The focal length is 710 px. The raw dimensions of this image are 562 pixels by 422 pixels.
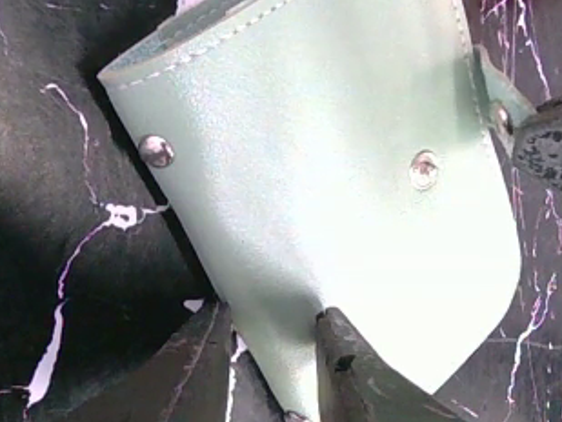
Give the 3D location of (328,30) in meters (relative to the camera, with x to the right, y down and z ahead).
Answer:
(0.009, -0.035, 0.138)

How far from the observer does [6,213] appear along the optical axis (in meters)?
0.125

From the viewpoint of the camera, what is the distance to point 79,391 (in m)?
0.137

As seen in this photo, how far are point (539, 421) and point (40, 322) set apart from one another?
170mm

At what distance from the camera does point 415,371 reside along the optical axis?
0.171 metres

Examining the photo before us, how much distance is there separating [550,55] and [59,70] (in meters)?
0.144

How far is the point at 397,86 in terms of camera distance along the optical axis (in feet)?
0.496

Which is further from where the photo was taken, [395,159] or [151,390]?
[395,159]

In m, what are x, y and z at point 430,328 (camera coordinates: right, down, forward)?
(0.036, 0.028, 0.171)

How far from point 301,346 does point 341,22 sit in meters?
0.067

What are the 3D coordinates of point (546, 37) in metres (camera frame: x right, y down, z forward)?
(0.076, -0.050, 0.205)

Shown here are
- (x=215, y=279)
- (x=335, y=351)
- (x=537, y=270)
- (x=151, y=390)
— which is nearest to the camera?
(x=151, y=390)

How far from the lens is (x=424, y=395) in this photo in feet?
0.315

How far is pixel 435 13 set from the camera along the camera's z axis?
155 mm

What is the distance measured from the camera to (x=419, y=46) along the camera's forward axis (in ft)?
0.502

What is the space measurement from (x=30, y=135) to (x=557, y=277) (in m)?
0.169

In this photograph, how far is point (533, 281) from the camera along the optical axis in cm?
21.7

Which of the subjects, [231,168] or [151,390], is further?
[231,168]

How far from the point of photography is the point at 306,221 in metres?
0.143

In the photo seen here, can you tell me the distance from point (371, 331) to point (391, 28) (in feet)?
0.217

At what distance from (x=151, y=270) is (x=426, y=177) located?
65 millimetres

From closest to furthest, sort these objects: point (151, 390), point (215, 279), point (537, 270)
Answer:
point (151, 390)
point (215, 279)
point (537, 270)
